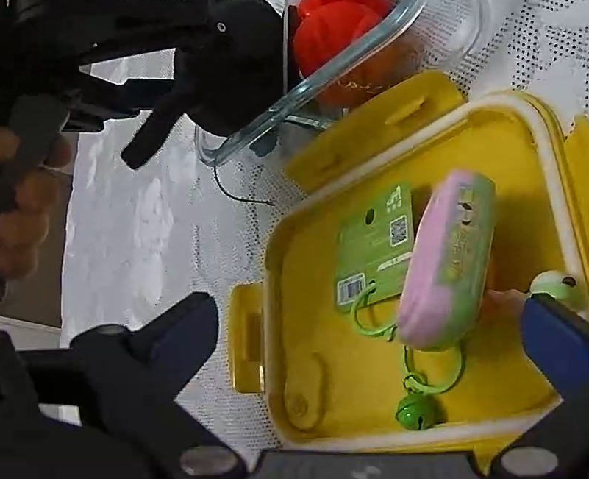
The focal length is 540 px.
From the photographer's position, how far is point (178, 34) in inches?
8.39

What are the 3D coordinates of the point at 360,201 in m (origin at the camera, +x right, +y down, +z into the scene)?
(0.032, -0.018, 0.268)

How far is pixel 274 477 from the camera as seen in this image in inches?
2.32

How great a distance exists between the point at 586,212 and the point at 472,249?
0.151 ft

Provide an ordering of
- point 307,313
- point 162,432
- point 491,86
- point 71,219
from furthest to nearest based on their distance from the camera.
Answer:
1. point 71,219
2. point 307,313
3. point 491,86
4. point 162,432

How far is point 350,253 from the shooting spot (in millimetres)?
259

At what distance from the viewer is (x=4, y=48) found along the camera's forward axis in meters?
0.18

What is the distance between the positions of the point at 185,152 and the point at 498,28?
0.30m

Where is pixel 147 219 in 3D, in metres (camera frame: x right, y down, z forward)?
(-0.137, -0.016, 0.498)

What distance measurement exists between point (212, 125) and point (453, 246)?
172 millimetres

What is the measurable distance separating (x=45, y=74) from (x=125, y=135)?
431mm

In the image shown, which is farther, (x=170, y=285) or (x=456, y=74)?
(x=170, y=285)

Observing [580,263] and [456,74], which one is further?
[456,74]

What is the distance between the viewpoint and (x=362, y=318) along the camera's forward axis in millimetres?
247

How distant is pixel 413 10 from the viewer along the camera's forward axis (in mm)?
190

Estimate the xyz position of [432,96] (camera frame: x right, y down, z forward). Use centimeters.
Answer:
(6.2, -6.4, 23.5)

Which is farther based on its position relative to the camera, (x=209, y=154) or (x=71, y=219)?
(x=71, y=219)

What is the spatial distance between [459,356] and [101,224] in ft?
1.69

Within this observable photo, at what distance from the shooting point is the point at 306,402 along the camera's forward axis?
10.61 inches

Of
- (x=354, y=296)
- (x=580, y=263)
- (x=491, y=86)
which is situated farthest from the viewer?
(x=354, y=296)

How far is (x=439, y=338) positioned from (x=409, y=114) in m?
0.12

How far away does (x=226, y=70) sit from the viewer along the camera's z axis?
0.27 meters

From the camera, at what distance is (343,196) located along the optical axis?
11.01 inches
